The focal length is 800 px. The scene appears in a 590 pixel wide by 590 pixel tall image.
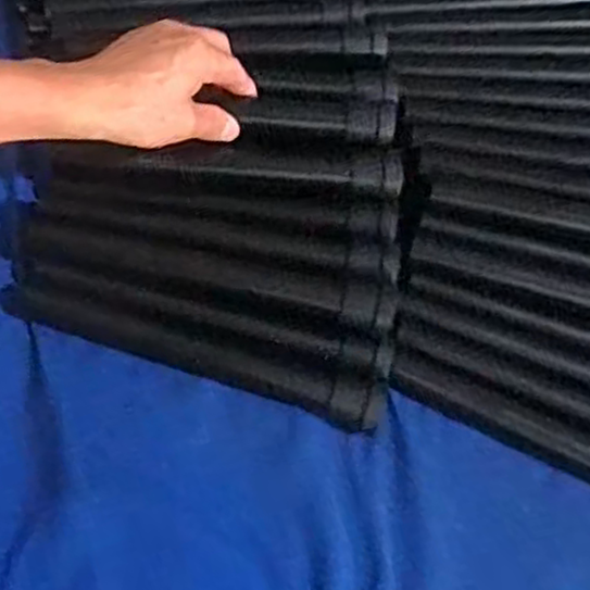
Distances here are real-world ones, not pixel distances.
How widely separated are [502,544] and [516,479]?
0.148ft

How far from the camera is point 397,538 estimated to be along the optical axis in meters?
0.49

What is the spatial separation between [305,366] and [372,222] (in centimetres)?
11.5

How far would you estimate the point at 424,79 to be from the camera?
660 millimetres

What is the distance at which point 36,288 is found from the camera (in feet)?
1.73

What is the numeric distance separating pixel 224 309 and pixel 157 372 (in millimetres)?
62

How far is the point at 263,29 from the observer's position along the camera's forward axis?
63.0cm

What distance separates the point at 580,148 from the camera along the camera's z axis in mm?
631

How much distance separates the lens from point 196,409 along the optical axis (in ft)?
1.69

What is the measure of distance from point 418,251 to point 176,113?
0.20 metres

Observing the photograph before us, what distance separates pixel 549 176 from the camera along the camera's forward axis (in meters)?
0.61

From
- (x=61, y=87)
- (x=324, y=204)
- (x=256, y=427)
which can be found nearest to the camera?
(x=61, y=87)

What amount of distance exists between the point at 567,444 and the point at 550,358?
6.2 cm

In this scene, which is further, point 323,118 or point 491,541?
point 323,118

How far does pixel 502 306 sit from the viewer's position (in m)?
0.59

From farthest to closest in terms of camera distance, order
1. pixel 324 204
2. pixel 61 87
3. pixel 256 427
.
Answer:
pixel 324 204 → pixel 256 427 → pixel 61 87

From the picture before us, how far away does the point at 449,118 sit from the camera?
63.9 centimetres

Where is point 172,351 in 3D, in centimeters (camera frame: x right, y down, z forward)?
(-8.3, 3.8, 52.8)

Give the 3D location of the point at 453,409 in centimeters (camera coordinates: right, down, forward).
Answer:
(10.1, 7.5, 54.2)

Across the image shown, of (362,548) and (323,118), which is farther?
(323,118)

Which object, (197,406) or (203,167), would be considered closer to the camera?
(197,406)

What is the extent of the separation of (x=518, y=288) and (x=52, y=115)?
0.34 m

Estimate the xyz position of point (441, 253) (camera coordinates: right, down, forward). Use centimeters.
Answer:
(10.2, -2.9, 59.3)
